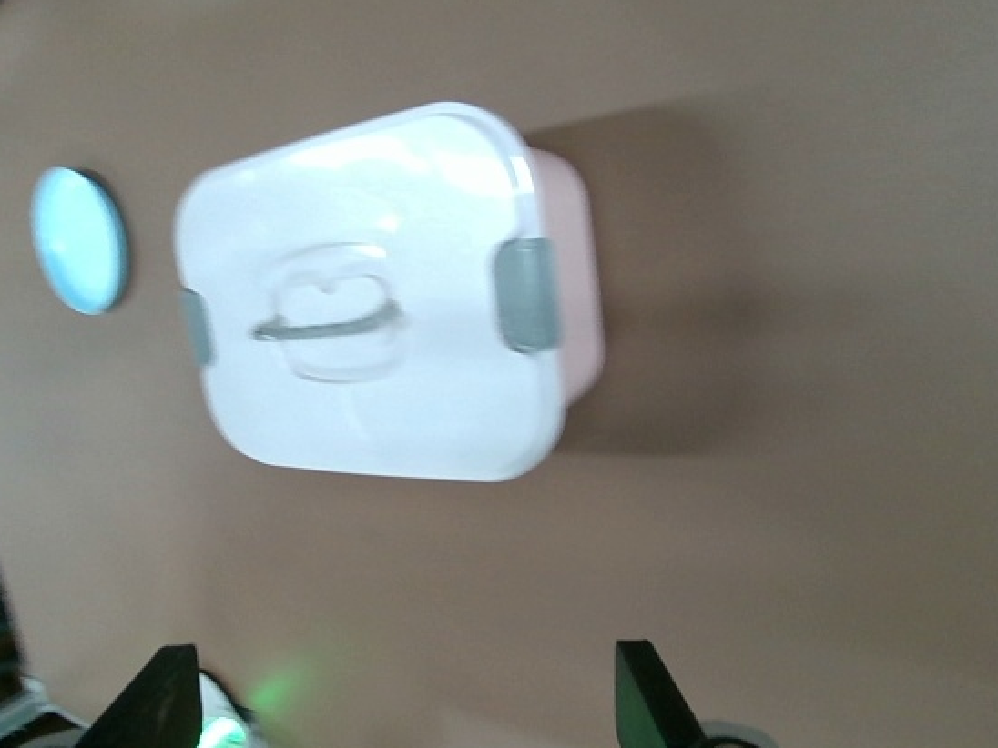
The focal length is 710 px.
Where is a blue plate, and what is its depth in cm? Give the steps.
Pixel: (79, 237)
Opposite edges: (68, 167), (92, 314)
Span in the image = sqrt((92 - 68)**2 + (314 - 167)**2) = 149 px
Actual span ~ 19.0 cm
Distance from the camera = focal length * actual span / span in the image = 710 * 19.0 / 149 = 90.5 cm
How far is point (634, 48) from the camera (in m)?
0.49
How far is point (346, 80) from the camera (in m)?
0.63
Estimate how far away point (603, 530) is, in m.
0.59
